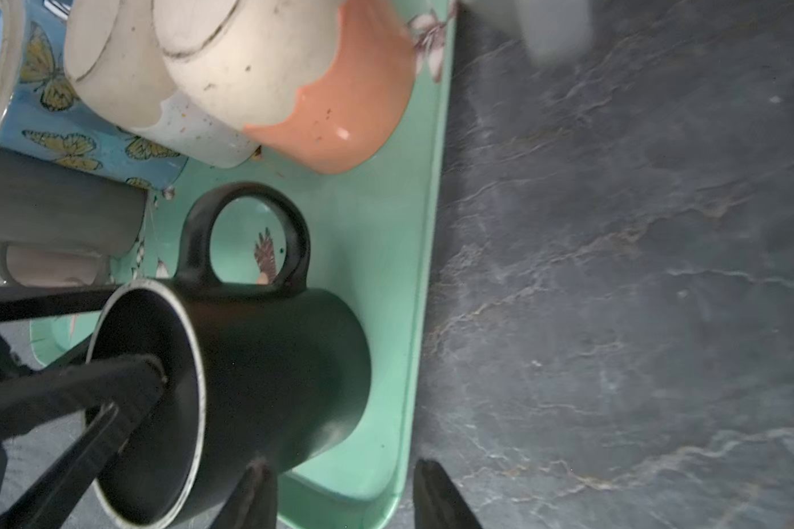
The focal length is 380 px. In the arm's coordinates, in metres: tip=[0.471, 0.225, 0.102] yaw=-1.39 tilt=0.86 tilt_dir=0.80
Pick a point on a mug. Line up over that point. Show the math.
Mug: at (282, 365)
Going straight down, the gripper lands at: (460, 423)
Offset right in the image ≈ -0.045 m
Offset up in the image ≈ 0.023 m
Image right, in the arm's axes = (cos(yaw), sin(yaw)) = (cos(-1.39), sin(-1.39)) = (0.180, -0.984)
Image up, in the arm's axes = (-sin(yaw), cos(yaw)) = (0.984, 0.180)
Move = offset right · image right + offset up · image up = -0.045 · (0.180, -0.984) + 0.023 · (0.984, 0.180) = (0.015, 0.048) m
Target = tip + move = (0.471, 0.225) + (0.015, 0.048) = (0.486, 0.273) m
Distance to move = √(0.015² + 0.048²) = 0.050 m
Lined up to begin with (within 0.02 m)? 0.050 ≥ 0.02, so no
